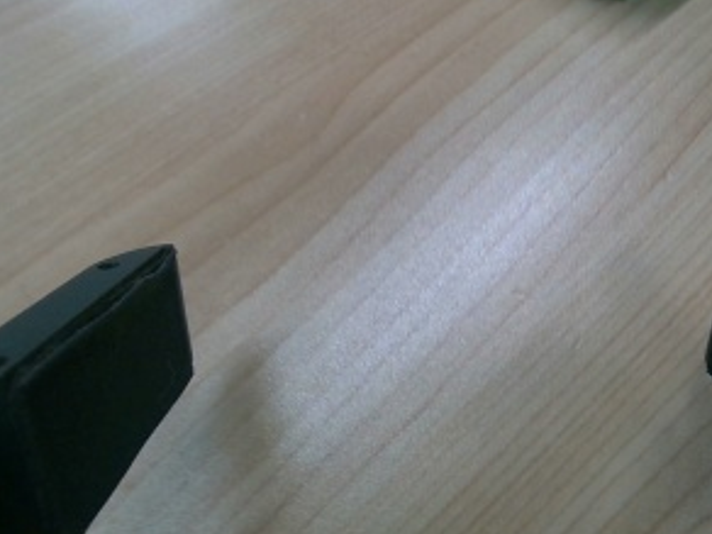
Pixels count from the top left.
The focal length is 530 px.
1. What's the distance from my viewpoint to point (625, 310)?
10.9 cm
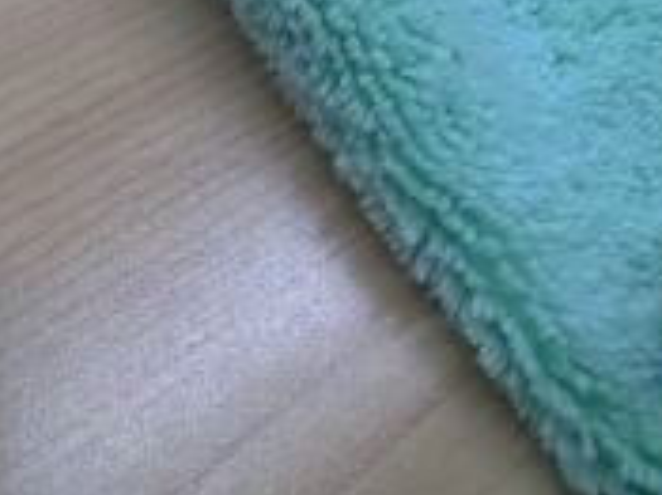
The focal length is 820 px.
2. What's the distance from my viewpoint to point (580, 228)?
9.6 cm
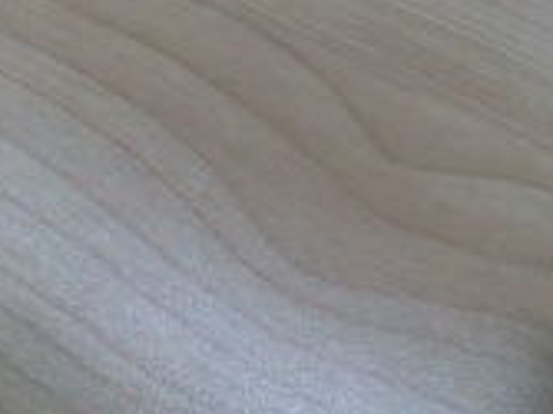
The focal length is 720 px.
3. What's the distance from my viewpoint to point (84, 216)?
11.0 cm
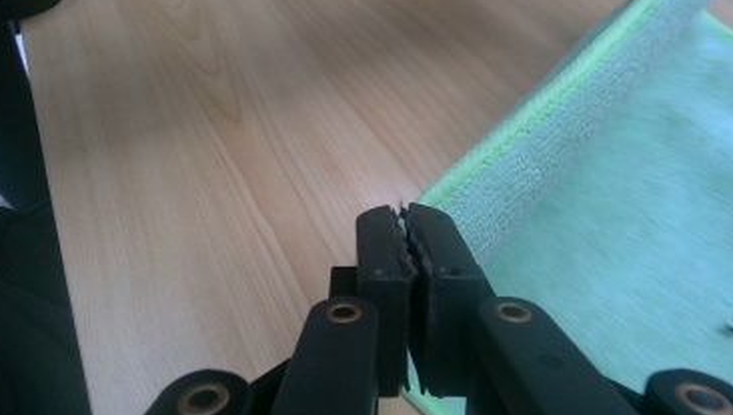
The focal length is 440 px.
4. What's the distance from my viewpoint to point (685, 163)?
19.5 cm
